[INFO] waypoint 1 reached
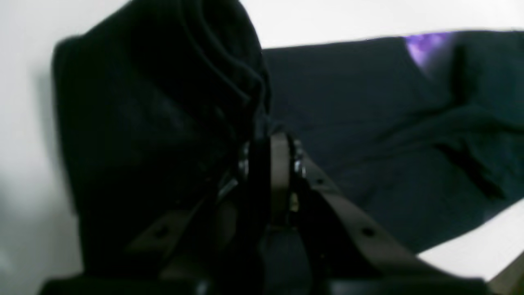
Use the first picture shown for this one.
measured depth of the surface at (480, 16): 9.1 inches
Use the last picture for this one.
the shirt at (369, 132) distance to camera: 7.7 inches
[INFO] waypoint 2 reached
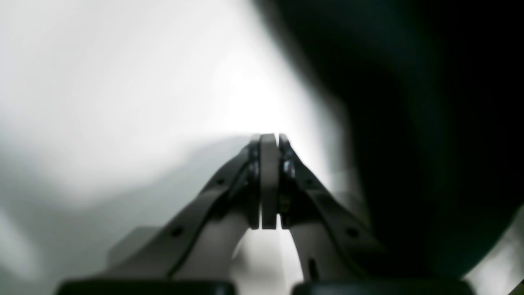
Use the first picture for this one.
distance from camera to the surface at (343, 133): 7.5 inches
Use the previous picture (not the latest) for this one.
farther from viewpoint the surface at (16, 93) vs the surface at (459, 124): The surface at (459, 124)
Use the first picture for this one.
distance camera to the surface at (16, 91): 6.2 inches
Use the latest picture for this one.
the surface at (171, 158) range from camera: 4.8 inches
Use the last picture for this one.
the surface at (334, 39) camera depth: 5.2 inches
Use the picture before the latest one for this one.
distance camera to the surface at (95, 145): 5.5 inches
